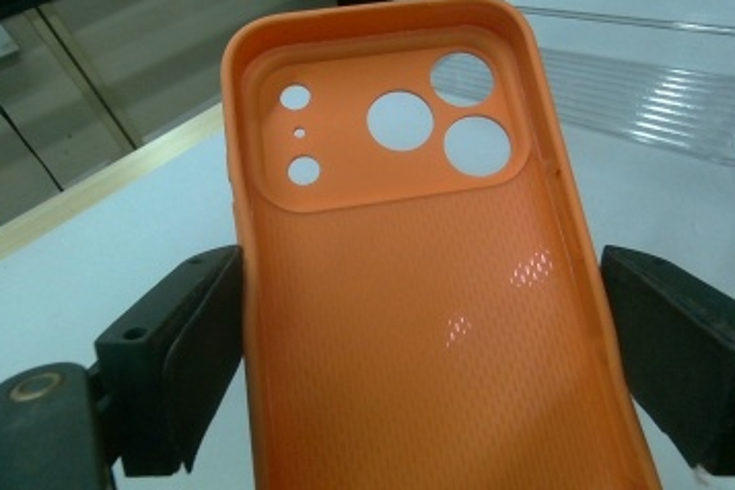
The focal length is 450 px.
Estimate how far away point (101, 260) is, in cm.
30.5
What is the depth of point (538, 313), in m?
0.09
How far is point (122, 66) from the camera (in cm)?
130.0
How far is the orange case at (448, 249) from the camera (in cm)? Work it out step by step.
Real size ≈ 6.8 cm
Opposite edges: (245, 267), (588, 238)
Apparent size = √((588 − 245)² + (267 − 238)²) = 344 px
Distance from the camera = focal length × real size ÷ apparent size = 450 × 6.8 ÷ 344 = 8.9 cm
